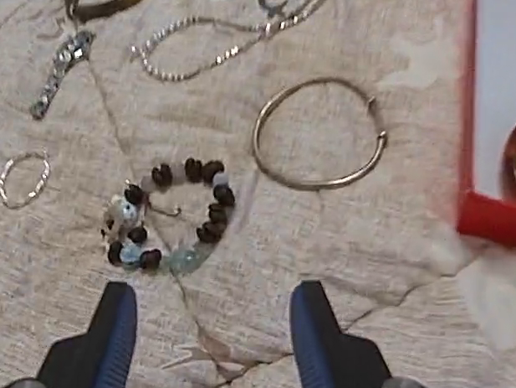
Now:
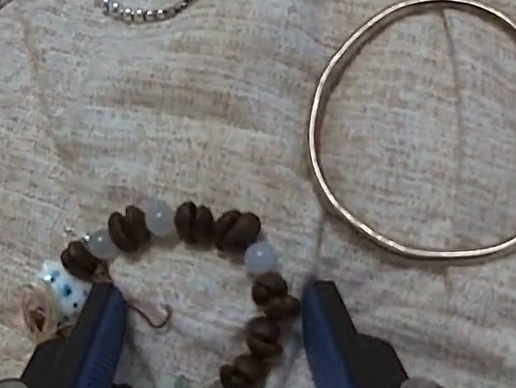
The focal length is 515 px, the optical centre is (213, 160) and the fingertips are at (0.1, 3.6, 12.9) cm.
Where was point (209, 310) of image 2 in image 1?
[199, 209]
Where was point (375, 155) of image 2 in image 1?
[286, 143]
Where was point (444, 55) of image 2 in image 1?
[324, 102]
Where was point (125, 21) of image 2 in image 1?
[162, 79]
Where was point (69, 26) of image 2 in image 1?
[127, 80]
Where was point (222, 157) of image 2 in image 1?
[210, 144]
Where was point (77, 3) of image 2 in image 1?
[131, 68]
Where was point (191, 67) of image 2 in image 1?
[198, 103]
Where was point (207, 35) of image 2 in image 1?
[206, 88]
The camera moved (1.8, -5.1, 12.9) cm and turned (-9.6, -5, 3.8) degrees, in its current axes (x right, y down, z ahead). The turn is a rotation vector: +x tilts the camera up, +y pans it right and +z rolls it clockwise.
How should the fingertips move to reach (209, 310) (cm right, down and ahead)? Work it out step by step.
Same point in image 1: (199, 209)
Lens distortion: small
Without the rotation = (199, 209) rotated by (9.6, 5, -3.8) degrees = (244, 122)
Parallax in y = 122 - 310 = -188 px
Pixels from centre = 122 - 160 = -38 px
Depth = (focal length * move down - pixels from centre * move ahead) / parallax = (515 * (-5.1) - (-38) * 12.9) / (-188) = (-2626.5 - (-490.2)) / (-188) = -2136.3 / (-188) = 11.4 cm
Right of the camera = (x - centre x) * depth / focal length = (209 - 213) * 11.4 / 515 = -0.1 cm
Down from the camera = (y - centre y) * depth / focal length = (310 - 160) * 11.4 / 515 = 3.3 cm
Offset = (right, down, depth) - fingertips = (-0.1, 3.3, 11.4) - (0.1, 3.6, 12.9) = (-0.2, -0.3, -1.5) cm
Between the fingers? yes
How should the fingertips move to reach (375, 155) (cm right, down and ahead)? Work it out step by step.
Same point in image 1: (286, 143)
Lens distortion: small
Without the rotation = (286, 143) rotated by (9.6, 5, -3.8) degrees = (330, 48)
Parallax in y = 48 - 155 = -107 px
Pixels from centre = 48 - 160 = -112 px
Depth = (focal length * move down - pixels from centre * move ahead) / parallax = (515 * (-5.1) - (-112) * 12.9) / (-107) = (-2626.5 - (-1444.8)) / (-107) = -1181.7 / (-107) = 11.0 cm
Right of the camera = (x - centre x) * depth / focal length = (375 - 213) * 11.0 / 515 = 3.5 cm
Down from the camera = (y - centre y) * depth / focal length = (155 - 160) * 11.0 / 515 = -0.1 cm
Offset = (right, down, depth) - fingertips = (3.5, -0.1, 11.0) - (0.1, 3.6, 12.9) = (3.4, -3.7, -1.9) cm
Between the fingers? no
